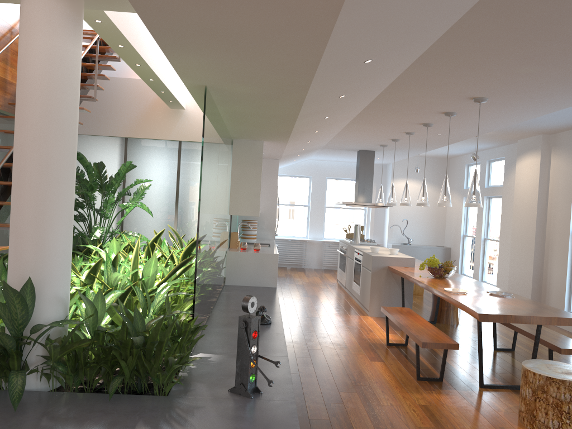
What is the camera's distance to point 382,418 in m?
3.49

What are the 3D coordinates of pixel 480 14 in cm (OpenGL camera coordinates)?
(103, 106, -263)

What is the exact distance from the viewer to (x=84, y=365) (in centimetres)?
271

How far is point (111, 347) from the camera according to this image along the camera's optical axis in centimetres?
279

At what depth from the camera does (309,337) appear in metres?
5.53

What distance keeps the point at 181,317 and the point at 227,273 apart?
8.51ft

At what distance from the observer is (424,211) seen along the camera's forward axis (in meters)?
11.2

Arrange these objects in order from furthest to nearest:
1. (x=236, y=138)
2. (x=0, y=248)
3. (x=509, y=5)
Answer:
(x=236, y=138)
(x=0, y=248)
(x=509, y=5)

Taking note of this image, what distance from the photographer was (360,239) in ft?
28.4

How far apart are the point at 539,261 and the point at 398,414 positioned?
189 inches

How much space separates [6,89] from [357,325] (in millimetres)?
4791

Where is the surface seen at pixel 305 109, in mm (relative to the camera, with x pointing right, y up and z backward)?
(164, 896, -4215)

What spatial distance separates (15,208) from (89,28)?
21.2 feet

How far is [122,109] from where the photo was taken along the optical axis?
6902 millimetres

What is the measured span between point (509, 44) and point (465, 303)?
217cm

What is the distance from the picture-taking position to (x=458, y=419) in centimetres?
354

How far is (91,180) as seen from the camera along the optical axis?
5.84 metres

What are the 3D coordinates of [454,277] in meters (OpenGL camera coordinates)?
(2.04, -0.76, -5.97)

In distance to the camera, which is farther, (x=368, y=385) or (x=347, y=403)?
(x=368, y=385)

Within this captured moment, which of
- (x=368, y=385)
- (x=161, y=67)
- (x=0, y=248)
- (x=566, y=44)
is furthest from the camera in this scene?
(x=161, y=67)

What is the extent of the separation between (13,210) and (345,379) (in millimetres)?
2887

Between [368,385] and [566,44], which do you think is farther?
[368,385]

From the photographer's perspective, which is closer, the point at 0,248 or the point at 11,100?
the point at 0,248
